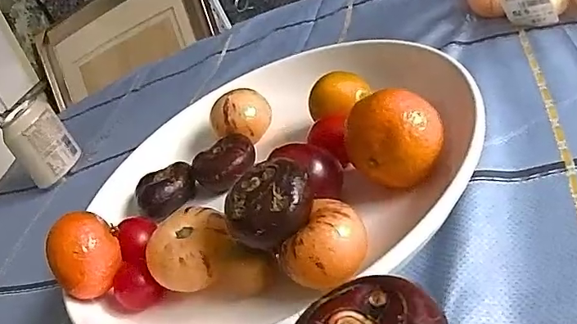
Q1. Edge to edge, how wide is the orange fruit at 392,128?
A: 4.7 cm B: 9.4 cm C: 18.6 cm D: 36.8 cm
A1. A

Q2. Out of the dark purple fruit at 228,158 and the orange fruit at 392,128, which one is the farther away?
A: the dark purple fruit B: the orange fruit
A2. A

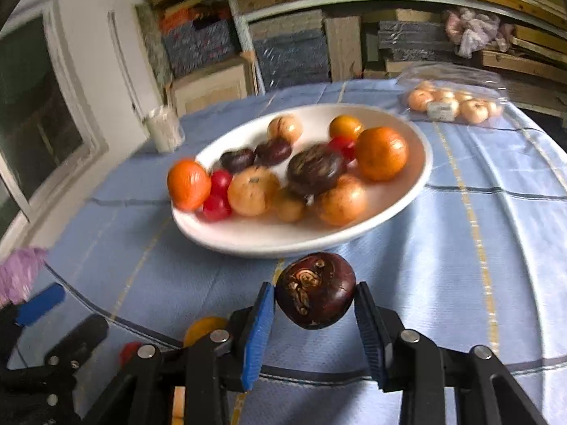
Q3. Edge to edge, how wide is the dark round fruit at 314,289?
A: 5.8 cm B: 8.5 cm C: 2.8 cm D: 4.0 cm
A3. D

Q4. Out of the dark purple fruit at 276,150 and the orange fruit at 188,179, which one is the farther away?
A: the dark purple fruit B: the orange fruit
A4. A

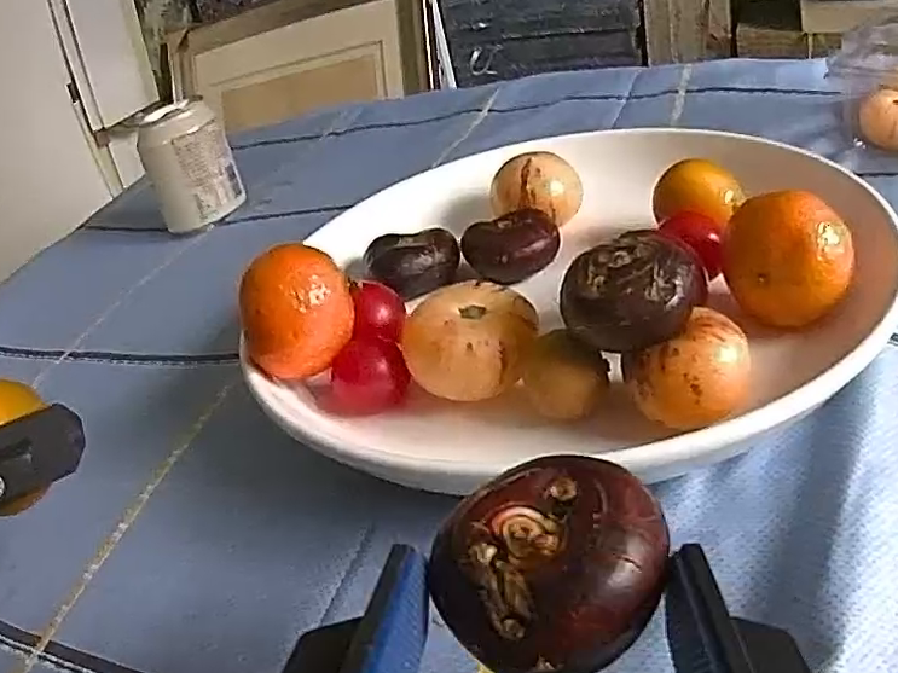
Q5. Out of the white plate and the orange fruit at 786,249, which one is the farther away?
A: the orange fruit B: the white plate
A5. A

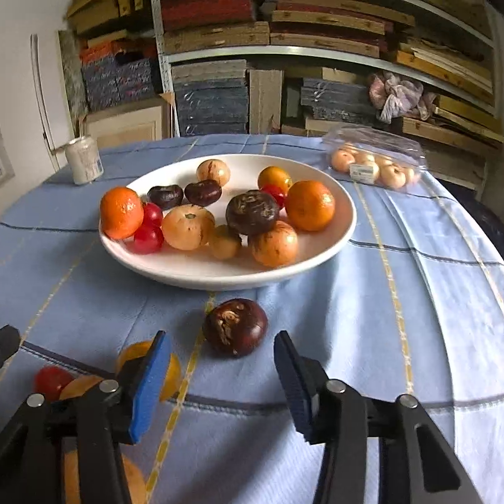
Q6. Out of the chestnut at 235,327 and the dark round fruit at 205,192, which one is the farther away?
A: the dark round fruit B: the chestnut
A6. A

